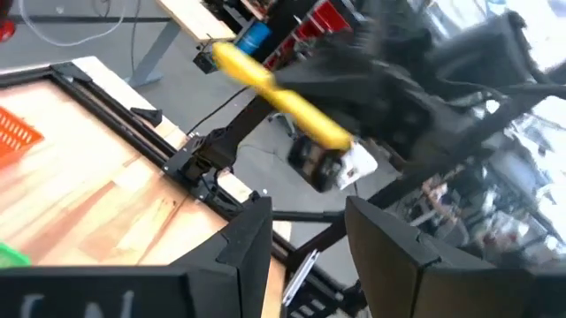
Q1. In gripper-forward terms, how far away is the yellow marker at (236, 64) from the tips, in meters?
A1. 0.117m

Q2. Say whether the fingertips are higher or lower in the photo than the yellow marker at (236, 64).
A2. lower

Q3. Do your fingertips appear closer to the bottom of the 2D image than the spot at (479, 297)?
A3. no

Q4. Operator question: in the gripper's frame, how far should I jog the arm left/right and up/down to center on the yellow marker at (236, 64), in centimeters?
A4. left 4.5cm, then up 5.1cm

